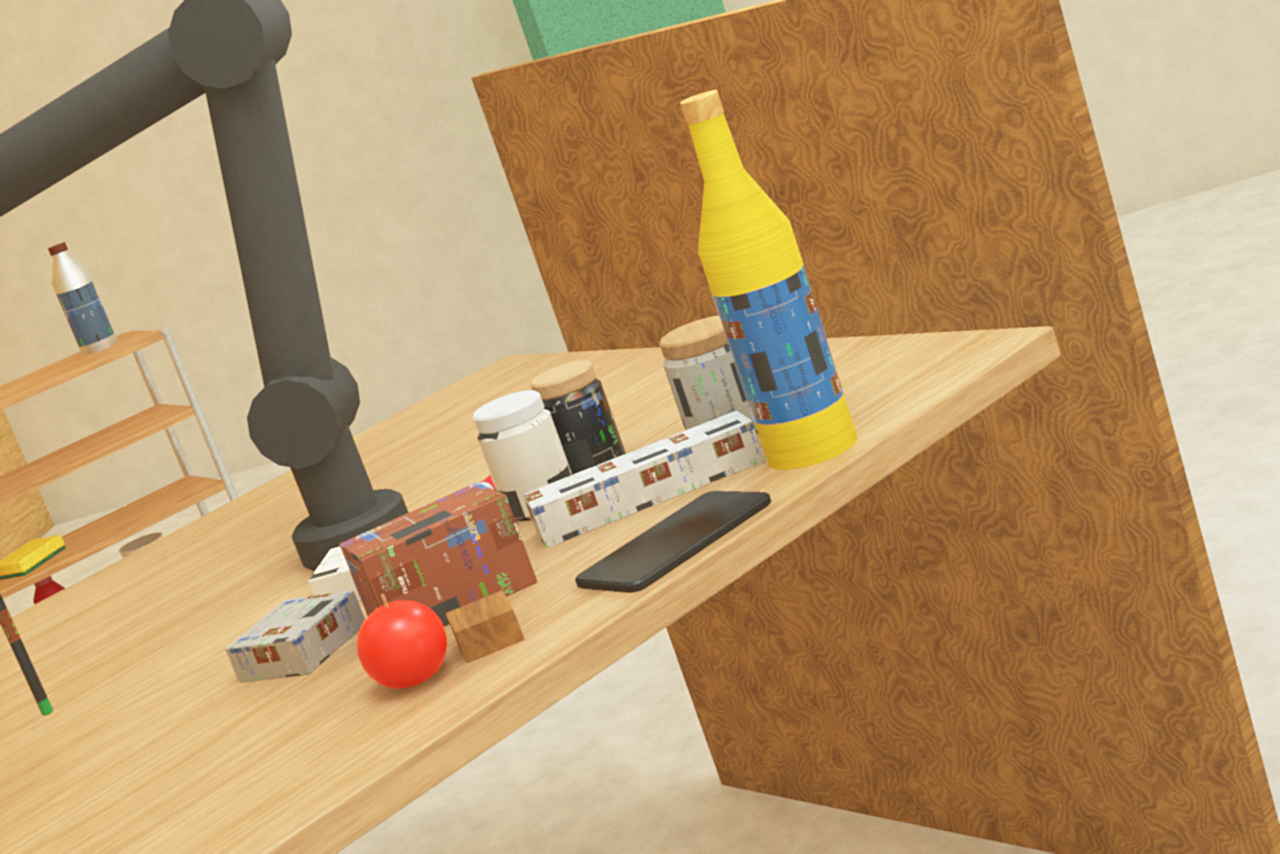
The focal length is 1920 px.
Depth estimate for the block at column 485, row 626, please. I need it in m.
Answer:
Roughly 1.36 m.
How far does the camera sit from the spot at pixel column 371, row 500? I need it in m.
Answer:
1.71 m, roughly.
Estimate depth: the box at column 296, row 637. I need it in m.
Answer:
About 1.45 m from the camera.
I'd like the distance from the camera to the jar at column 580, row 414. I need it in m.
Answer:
It's about 1.67 m away.
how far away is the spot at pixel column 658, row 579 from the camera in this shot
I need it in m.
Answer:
The camera is 1.40 m from the spot at pixel column 658, row 579.
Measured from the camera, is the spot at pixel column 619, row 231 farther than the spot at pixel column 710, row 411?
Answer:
Yes.
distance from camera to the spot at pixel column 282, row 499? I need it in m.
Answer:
Estimated at 1.99 m.
